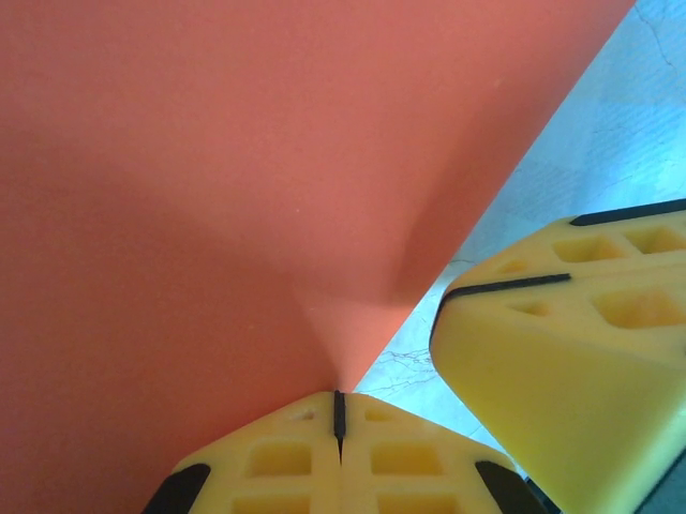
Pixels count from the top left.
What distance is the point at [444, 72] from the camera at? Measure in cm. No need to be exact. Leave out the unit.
8
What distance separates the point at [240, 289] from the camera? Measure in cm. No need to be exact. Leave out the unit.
7
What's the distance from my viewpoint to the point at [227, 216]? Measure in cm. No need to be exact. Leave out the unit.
6
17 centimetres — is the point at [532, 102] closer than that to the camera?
Yes.
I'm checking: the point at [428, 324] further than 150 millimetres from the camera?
No.
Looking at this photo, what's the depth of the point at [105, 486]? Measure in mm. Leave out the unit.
64
